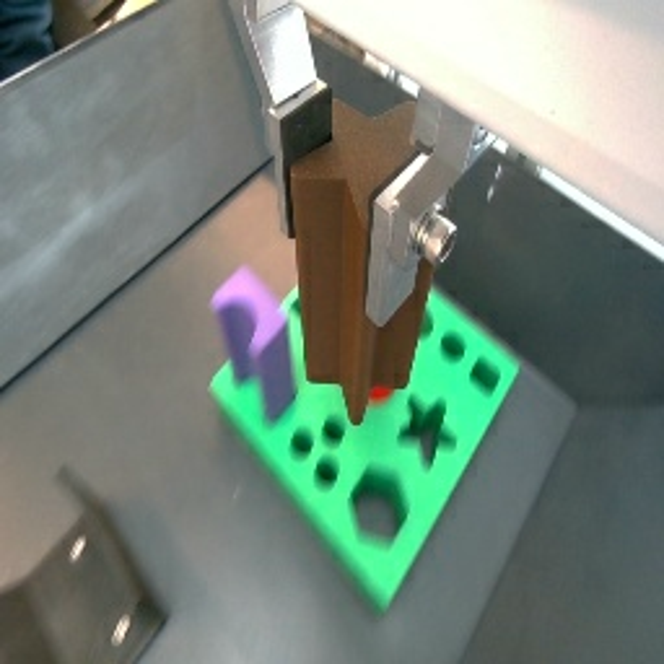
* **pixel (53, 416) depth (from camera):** 17.7 in
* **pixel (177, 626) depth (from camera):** 14.3 in
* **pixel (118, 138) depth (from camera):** 20.5 in
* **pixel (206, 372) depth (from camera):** 18.7 in
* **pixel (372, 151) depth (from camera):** 5.4 in
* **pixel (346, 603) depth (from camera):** 14.6 in
